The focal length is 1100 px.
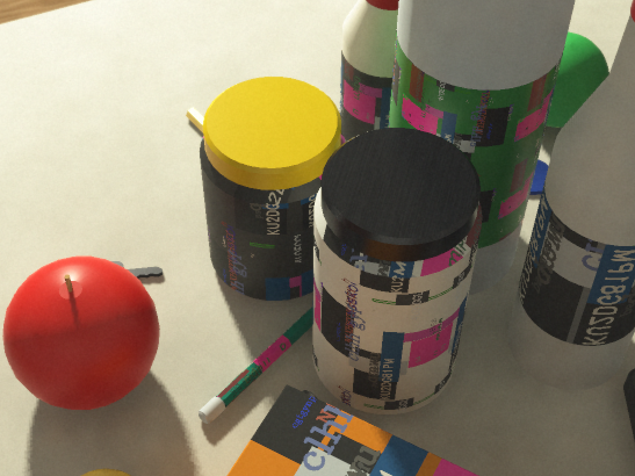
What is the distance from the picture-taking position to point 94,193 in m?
0.641

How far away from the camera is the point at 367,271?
18.05 inches

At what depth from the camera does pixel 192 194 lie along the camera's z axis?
64.1 centimetres

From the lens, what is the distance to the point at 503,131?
50.1cm

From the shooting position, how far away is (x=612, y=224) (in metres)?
0.461

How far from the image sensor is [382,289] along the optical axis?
18.28 inches

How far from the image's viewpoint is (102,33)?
73.4 cm

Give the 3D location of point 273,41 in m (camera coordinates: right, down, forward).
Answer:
(-0.029, -0.131, 0.729)

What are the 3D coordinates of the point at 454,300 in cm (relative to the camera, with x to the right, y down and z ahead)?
(6.0, 2.7, 48.6)

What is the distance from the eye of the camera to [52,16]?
74.4cm

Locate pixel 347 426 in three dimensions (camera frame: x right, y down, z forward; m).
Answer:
(0.013, 0.082, 0.480)

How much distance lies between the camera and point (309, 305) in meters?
0.591

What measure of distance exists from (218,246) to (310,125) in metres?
0.086
